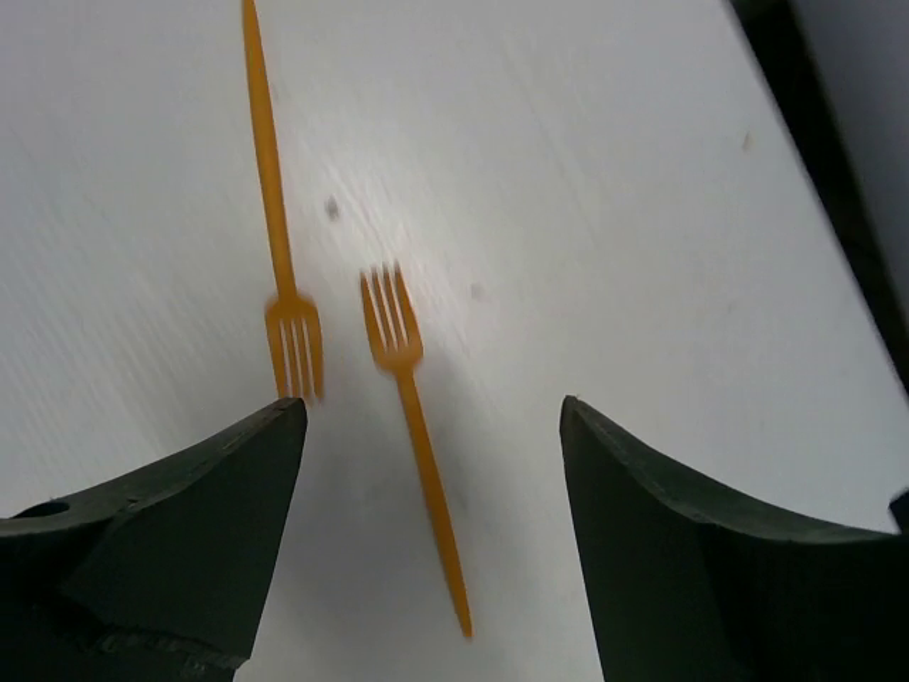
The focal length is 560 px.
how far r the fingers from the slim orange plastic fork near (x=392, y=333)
About 0.10 meters
